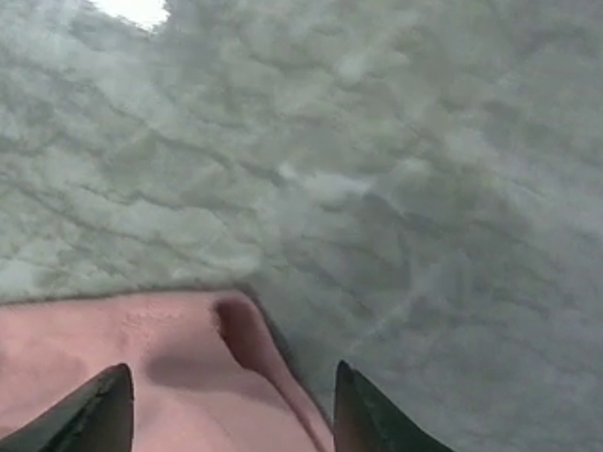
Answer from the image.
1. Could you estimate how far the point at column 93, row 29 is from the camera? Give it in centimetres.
13.6 centimetres
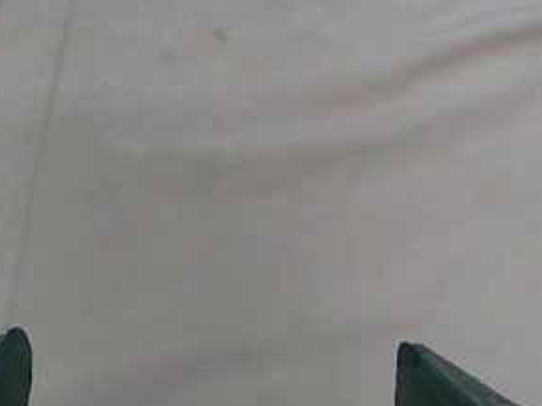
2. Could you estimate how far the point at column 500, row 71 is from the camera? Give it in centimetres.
35.6 centimetres
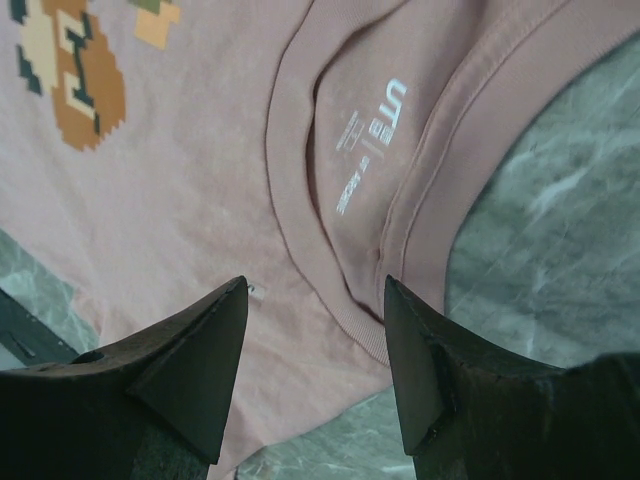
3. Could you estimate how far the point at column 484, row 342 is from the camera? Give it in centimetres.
8.7 centimetres
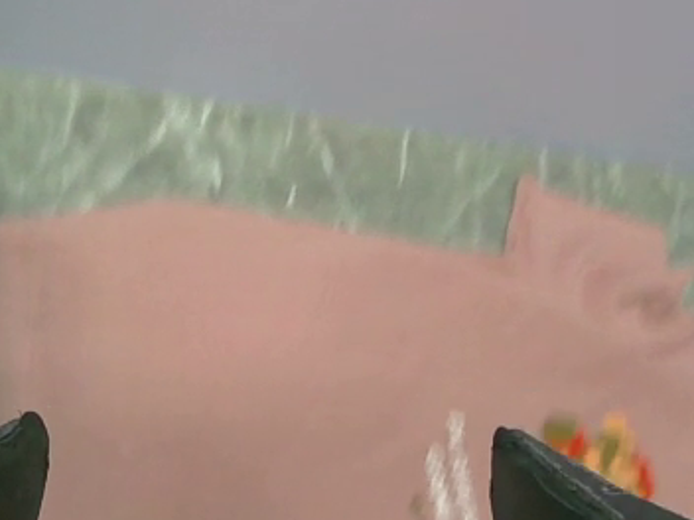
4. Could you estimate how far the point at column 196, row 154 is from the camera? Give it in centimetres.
58.8 centimetres
